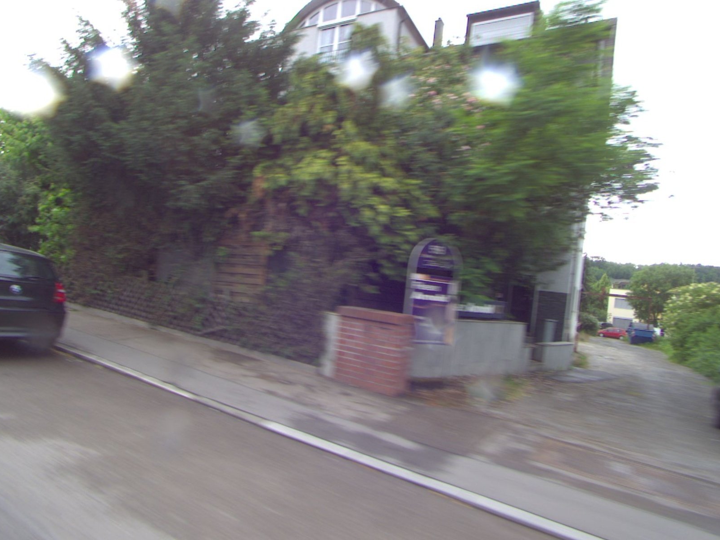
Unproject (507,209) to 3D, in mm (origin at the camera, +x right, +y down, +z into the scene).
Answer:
(2189, -870, 6759)

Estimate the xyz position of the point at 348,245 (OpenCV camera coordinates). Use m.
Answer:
(-0.19, -0.36, 6.88)

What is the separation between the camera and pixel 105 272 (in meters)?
9.23

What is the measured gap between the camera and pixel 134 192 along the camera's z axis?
837 cm

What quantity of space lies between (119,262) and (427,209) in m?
6.55

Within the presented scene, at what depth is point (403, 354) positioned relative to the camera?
6208 mm

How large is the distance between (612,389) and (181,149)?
37.8 feet

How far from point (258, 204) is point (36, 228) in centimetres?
700

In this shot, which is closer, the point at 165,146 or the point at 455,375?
the point at 165,146

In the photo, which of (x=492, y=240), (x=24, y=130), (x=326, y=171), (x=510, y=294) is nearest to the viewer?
(x=326, y=171)

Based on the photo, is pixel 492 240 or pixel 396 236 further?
pixel 492 240

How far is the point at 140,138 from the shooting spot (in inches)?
265

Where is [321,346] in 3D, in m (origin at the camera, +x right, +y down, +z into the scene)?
(-0.58, 1.11, 6.67)

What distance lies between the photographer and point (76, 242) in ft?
31.2

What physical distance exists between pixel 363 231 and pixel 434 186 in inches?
63.8

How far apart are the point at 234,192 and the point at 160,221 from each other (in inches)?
89.3

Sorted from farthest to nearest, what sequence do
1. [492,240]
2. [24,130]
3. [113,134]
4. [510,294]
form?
1. [510,294]
2. [24,130]
3. [492,240]
4. [113,134]

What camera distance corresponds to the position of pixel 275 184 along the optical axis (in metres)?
6.94

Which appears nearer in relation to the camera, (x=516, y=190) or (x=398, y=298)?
(x=516, y=190)

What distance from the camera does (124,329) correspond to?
8.15m

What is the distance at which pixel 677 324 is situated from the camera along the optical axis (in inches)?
1153

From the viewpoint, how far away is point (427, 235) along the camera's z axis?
720 centimetres

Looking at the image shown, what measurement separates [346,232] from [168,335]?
3983 mm
